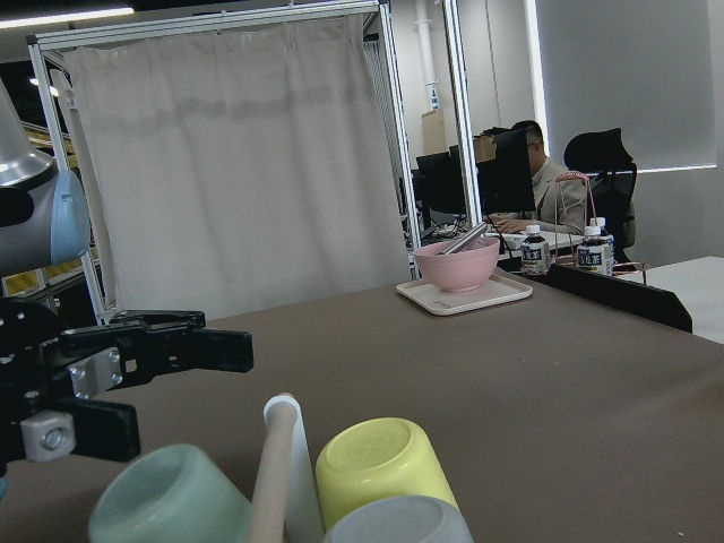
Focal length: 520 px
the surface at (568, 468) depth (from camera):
18.6 inches
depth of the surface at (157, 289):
72.8 inches
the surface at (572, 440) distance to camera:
20.3 inches
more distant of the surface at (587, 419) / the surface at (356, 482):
the surface at (587, 419)
